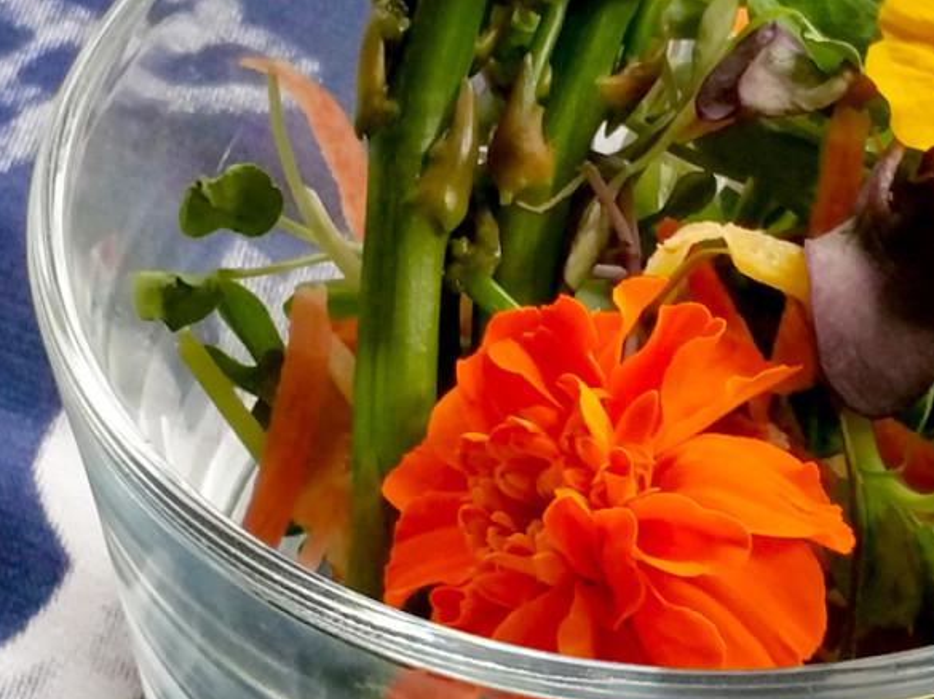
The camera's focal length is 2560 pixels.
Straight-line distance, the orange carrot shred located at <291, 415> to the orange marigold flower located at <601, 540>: 57 millimetres.
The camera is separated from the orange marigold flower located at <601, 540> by 222 millimetres.
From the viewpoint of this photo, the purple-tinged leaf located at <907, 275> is 245 millimetres away.
